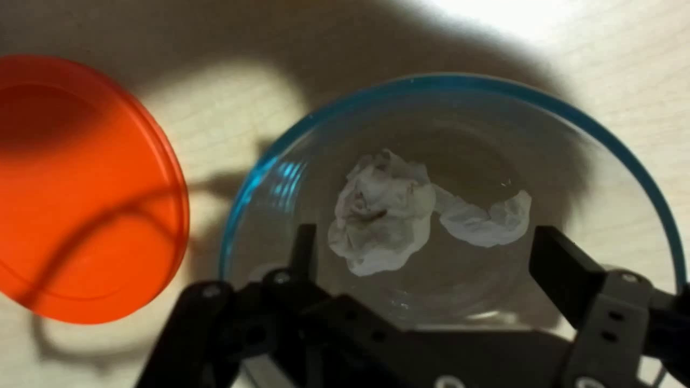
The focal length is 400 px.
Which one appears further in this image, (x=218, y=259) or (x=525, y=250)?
(x=218, y=259)

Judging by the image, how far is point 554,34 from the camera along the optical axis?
170 mm

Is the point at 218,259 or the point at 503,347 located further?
the point at 218,259

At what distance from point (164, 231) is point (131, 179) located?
0.108 feet

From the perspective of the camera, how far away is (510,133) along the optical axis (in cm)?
18.1

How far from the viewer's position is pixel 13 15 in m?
0.203

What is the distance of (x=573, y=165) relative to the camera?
0.181m

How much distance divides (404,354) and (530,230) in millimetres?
143

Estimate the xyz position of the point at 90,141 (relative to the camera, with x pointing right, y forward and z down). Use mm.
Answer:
(-138, 212, -28)

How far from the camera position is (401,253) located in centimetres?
17.8

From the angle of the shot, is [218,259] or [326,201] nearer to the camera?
[326,201]

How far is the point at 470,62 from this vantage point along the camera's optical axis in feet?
0.583

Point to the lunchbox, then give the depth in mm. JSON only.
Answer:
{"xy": [452, 81], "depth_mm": 118}

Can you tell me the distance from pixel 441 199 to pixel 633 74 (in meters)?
0.097

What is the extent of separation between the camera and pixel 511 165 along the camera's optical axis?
18.7cm

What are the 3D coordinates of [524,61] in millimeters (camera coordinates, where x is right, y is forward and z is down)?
(78, 175, -59)

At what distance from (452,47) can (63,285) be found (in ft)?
0.848

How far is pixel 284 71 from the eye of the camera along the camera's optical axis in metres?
0.190
